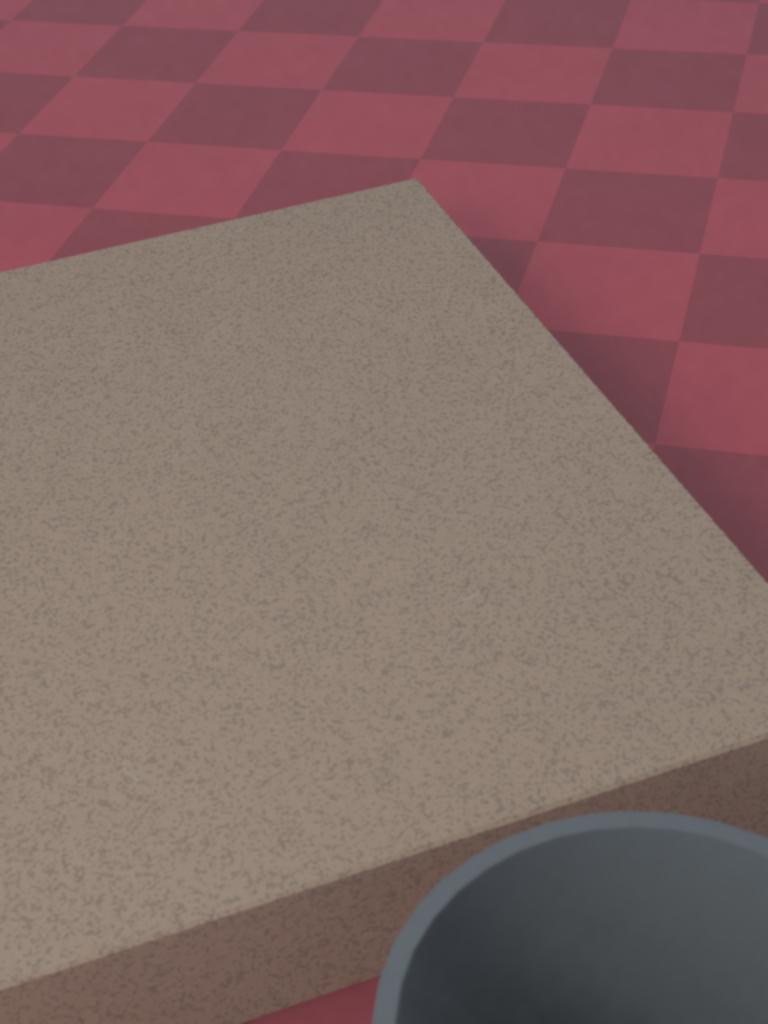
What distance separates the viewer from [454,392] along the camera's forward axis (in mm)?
414

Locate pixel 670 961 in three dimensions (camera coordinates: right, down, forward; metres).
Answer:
(0.043, 0.067, 0.249)

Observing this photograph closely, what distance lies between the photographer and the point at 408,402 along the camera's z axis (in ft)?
1.35

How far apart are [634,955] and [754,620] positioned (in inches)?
4.33

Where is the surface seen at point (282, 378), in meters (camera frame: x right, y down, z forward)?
(-0.026, -0.034, 0.424)

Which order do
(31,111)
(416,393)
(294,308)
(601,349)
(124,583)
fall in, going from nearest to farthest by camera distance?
(124,583) < (416,393) < (294,308) < (601,349) < (31,111)

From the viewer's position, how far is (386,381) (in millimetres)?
420

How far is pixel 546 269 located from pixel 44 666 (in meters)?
0.24

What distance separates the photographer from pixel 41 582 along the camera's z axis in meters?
0.37

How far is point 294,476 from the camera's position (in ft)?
1.28

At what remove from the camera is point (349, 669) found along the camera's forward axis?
33.8 centimetres

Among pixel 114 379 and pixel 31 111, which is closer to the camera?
pixel 114 379

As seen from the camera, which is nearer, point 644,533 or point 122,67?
point 644,533

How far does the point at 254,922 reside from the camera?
296mm

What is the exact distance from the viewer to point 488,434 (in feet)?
1.31

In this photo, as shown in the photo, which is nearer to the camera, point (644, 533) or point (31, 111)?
point (644, 533)

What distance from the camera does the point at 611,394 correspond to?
1.531ft

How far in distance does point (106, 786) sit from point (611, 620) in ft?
0.35

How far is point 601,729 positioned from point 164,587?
102mm

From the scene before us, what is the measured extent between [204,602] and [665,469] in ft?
0.36

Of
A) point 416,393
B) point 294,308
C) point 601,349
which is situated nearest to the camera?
point 416,393

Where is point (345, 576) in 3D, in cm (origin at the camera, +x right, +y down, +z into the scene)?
(-0.8, 1.4, 36.1)

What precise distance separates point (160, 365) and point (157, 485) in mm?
52
